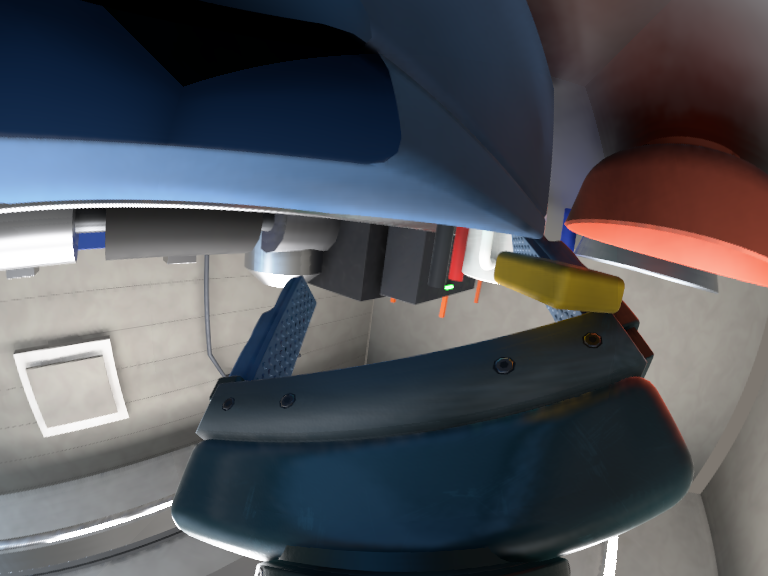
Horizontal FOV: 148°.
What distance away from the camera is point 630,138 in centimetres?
8.8

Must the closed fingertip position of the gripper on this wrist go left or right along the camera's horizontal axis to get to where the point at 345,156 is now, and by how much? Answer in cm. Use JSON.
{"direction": "left", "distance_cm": 1.8}

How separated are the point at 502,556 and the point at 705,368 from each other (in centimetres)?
534.5

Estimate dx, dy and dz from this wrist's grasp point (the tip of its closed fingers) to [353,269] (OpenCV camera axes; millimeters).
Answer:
(-98, -40, 684)

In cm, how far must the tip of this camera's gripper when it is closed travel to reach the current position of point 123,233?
55.8

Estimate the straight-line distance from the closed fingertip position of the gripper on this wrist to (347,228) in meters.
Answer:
0.71

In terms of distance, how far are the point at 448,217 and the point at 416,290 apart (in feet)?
2.40

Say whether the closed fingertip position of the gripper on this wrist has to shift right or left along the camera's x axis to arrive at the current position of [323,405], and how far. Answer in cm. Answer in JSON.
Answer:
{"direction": "left", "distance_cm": 2.5}

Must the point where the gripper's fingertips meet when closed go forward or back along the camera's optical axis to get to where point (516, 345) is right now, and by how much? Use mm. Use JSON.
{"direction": "back", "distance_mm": 93}

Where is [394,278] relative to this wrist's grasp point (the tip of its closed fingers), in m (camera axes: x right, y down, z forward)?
(0.017, -0.014, 0.676)

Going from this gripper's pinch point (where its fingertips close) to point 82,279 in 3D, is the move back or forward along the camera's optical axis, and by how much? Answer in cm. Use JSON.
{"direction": "forward", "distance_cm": 167.1}

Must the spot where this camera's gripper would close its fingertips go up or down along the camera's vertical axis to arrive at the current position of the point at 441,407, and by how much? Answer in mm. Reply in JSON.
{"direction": "down", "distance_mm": 35}

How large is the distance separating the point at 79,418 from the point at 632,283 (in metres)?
6.97

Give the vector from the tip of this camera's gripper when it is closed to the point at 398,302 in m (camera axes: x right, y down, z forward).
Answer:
(0.259, 0.283, 5.392)

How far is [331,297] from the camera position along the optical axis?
4825 mm

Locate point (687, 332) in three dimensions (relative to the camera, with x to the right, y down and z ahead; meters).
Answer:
(4.292, 0.629, 2.606)

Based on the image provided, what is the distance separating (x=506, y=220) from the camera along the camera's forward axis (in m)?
0.05

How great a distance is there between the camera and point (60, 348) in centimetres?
160.5

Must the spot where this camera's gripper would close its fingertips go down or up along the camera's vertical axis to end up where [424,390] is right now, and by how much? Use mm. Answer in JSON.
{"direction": "down", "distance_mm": 33}

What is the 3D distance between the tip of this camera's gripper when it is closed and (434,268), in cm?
17.6
